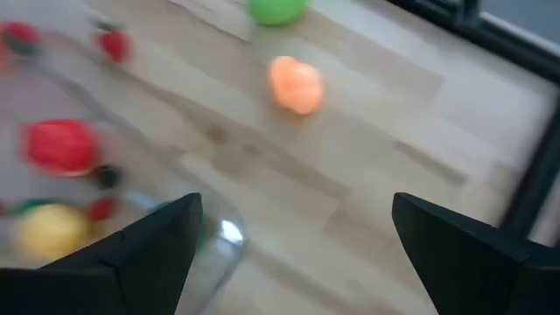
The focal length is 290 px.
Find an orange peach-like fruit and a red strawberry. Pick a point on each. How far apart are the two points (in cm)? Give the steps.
Orange peach-like fruit: at (294, 78), depth ≈ 28.2 cm
Red strawberry: at (114, 40), depth ≈ 31.4 cm
Gap across the image ≈ 20.5 cm
Depth gap = 31.4 - 28.2 = 3.2 cm
Straight-line distance = √(gap across the image² + depth gap²) = √(20.5² + 3.2²) = 20.7 cm
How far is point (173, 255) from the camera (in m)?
0.08
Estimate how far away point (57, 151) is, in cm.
26.7
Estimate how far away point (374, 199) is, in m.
0.30
